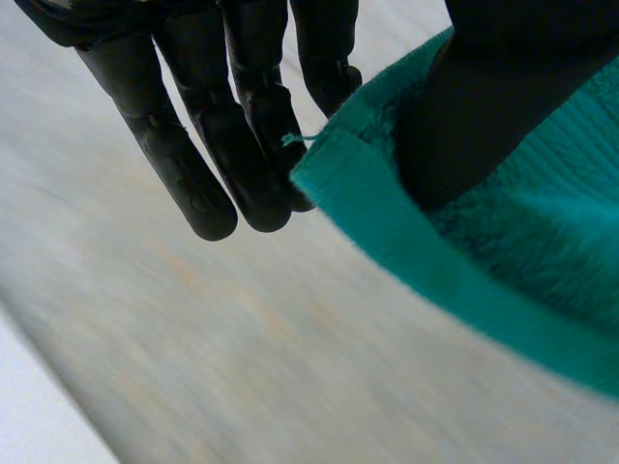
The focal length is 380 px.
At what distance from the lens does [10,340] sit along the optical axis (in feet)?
1.68

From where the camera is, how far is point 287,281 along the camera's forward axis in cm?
52.2

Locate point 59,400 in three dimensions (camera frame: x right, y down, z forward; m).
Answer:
(-0.332, 0.219, 0.497)

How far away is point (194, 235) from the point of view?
537 millimetres

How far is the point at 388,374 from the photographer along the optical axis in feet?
1.62

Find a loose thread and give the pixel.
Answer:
(294, 138)

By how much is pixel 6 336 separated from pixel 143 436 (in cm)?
23.4

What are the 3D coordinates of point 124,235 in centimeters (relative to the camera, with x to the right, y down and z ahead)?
(-26.5, 0.0, 53.9)

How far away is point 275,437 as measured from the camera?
0.48m

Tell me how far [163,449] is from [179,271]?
0.23m

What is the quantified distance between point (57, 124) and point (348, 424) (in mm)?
606

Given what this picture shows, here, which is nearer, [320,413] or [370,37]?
[320,413]

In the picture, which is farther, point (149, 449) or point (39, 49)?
point (39, 49)

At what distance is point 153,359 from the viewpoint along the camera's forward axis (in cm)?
50.7

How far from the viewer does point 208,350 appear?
507 mm

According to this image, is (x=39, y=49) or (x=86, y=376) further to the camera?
(x=39, y=49)

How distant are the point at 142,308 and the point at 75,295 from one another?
0.318 ft

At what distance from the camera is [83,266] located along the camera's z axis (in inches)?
20.89
